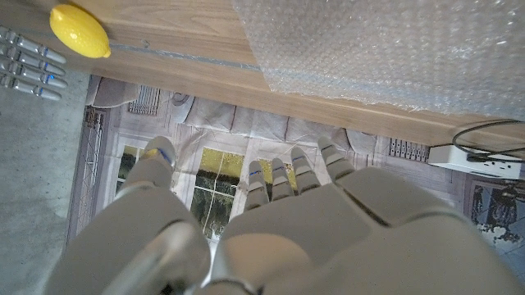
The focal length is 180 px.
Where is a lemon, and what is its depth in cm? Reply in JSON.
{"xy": [79, 30], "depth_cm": 28.0}
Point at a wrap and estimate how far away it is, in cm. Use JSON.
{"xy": [385, 49], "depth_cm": 20.1}
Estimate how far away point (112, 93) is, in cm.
72.4
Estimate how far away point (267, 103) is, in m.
0.50
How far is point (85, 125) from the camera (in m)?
0.74
